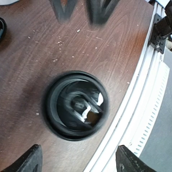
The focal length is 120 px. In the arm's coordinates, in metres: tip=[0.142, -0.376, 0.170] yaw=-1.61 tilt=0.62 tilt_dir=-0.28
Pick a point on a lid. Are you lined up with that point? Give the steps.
Lid: pixel (75, 104)
Going straight down, the gripper lands at: (73, 140)
Offset right in the image ≈ 0.001 m
Offset up in the image ≈ 0.042 m
Image right, in the arm's axes = (cos(yaw), sin(yaw)) = (cos(-1.61), sin(-1.61)) = (-0.039, -0.999)
Image up, in the arm's axes = (-sin(yaw), cos(yaw)) = (0.999, -0.039)
Move = offset right × image right + offset up × image up = 0.001 × (-0.039, -0.999) + 0.042 × (0.999, -0.039) = (0.042, -0.003) m
Goal = tip + move = (0.142, -0.376) + (0.042, -0.003) = (0.184, -0.379) m
Distance to move = √(0.042² + (-0.003)²) = 0.042 m
Lined up (within 0.02 m)? 0.042 ≥ 0.02, so no
